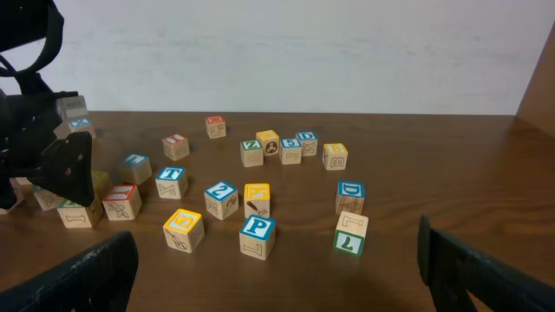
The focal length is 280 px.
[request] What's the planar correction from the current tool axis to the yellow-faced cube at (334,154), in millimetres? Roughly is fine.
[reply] 88 mm to the right, 106 mm down.
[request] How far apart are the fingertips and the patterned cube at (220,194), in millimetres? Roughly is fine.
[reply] 248 mm.
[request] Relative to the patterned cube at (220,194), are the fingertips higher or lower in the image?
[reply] Lower.
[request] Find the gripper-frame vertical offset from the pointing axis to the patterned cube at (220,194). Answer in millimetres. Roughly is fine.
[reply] 111 mm down.
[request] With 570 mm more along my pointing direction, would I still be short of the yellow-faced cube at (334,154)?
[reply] No.
